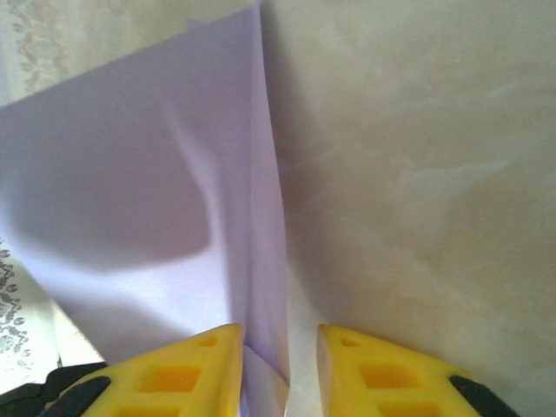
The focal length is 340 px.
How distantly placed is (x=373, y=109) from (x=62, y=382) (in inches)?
6.02

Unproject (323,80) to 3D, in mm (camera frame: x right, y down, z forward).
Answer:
(11, -33, 84)

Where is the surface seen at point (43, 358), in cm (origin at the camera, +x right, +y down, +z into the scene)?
(-41.5, 25.8, 59.7)

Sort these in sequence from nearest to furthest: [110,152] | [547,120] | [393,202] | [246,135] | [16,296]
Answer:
[547,120]
[393,202]
[246,135]
[110,152]
[16,296]

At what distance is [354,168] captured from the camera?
0.269 ft

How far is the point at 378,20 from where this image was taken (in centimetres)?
7.1

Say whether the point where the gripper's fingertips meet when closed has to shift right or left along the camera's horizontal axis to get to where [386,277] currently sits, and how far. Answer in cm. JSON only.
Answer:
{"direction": "right", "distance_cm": 2.5}

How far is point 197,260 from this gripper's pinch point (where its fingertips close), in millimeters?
44

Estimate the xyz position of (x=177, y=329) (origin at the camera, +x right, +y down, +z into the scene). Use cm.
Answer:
(-3.9, 4.5, 13.2)

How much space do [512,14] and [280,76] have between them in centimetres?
5.5

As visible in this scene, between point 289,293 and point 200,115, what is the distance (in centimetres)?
6.3

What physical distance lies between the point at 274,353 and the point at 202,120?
0.244 feet

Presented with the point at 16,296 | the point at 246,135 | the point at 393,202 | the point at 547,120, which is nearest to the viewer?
the point at 547,120

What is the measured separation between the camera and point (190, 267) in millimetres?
122

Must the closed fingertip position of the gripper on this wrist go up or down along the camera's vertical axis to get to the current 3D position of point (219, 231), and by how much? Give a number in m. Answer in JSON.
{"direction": "up", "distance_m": 0.029}

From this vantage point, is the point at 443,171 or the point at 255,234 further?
the point at 255,234

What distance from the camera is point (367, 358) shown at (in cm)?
7.1

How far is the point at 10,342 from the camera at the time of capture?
1.854 ft

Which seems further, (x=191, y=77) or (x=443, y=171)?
(x=191, y=77)

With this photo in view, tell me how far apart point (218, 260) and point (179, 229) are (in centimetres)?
1.8

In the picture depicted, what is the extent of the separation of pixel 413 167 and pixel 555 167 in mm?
24

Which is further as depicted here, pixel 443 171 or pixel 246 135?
pixel 246 135

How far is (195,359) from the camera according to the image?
0.07 meters

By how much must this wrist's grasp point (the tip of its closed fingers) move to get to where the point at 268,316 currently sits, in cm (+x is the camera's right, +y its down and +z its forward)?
(-0.4, -0.4, 0.9)

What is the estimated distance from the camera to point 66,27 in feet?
0.76

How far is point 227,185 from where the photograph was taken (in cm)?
10.9

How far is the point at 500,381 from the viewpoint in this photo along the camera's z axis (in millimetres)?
66
